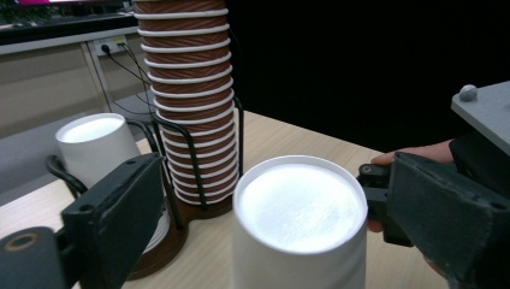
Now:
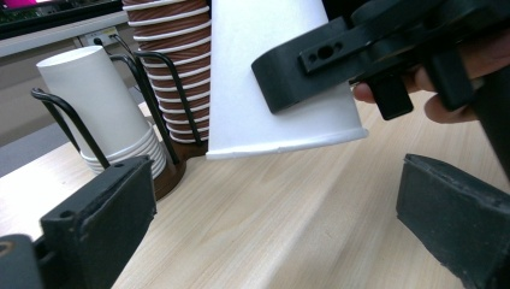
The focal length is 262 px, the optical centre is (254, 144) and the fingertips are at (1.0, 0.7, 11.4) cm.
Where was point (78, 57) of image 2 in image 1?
[100, 135]
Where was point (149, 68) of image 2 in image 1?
[166, 133]
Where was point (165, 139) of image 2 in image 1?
[169, 194]
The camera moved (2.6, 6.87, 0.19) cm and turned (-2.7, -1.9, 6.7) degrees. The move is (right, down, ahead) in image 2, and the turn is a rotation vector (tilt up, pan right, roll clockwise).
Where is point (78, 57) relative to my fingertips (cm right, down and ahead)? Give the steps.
Same point in image 1: (100, 135)
Lens distortion: small
Without the rotation = (100, 135) rotated by (2.7, 1.9, -6.7) degrees = (111, 140)
Disparity in y = 140 - 57 = 83 px
Pixels from centre = 140 - 144 = -4 px
Depth = (focal length * move down - pixels from centre * move ahead) / disparity = (262 * 6.87 - (-4) * 0.19) / 83 = (1799.94 - (-0.76)) / 83 = 1800.7 / 83 = 21.7 cm
Right of the camera ≈ -14.8 cm
Down from the camera ≈ -7.4 cm
From the fingertips = (right, down, depth) - fingertips = (-14.8, -7.4, 21.7) - (1.0, 0.7, 11.4) = (-15.8, -8.1, 10.3) cm
Between the fingers? no
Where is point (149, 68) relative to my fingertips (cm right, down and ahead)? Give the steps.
Same point in image 1: (166, 133)
Lens distortion: small
Without the rotation = (166, 133) rotated by (2.7, 1.9, -6.7) degrees = (174, 131)
Disparity in y = 131 - 68 = 63 px
Pixels from centre = 131 - 144 = -13 px
Depth = (focal length * move down - pixels from centre * move ahead) / disparity = (262 * 6.87 - (-13) * 0.19) / 63 = (1799.94 - (-2.47)) / 63 = 1802.41 / 63 = 28.6 cm
Right of the camera ≈ -11.6 cm
Down from the camera ≈ -8.5 cm
From the fingertips = (right, down, depth) - fingertips = (-11.6, -8.5, 28.6) - (1.0, 0.7, 11.4) = (-12.6, -9.2, 17.2) cm
Between the fingers? no
